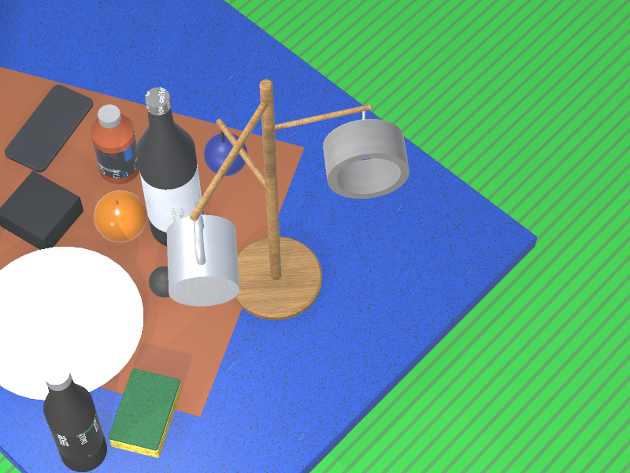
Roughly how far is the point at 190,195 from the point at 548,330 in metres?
1.121

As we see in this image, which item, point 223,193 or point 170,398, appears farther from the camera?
point 223,193

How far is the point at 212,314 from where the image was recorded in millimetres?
2009

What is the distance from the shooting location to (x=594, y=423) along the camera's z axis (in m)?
2.776

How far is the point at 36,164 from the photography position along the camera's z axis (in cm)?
212.3

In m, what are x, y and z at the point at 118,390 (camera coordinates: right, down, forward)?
(-0.257, 0.202, 1.953)

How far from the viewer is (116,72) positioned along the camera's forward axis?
221.5 centimetres

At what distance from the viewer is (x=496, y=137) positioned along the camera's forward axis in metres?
3.103

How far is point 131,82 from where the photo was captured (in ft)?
7.239

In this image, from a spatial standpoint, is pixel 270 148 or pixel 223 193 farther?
pixel 223 193

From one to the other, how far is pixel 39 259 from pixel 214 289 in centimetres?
46.5

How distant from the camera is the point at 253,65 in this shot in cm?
222.1

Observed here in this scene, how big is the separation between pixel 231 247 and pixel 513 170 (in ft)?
4.901

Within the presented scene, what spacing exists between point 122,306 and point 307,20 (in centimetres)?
140.0

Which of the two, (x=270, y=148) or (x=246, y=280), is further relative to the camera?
(x=246, y=280)

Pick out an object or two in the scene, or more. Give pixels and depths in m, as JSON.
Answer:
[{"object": "phone", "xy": [49, 128], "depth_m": 2.154}, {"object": "sponge", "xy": [145, 413], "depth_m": 1.904}]

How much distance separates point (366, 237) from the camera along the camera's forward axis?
207.1 centimetres

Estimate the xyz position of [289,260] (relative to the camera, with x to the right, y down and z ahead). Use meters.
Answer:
(-0.035, 0.033, 2.036)
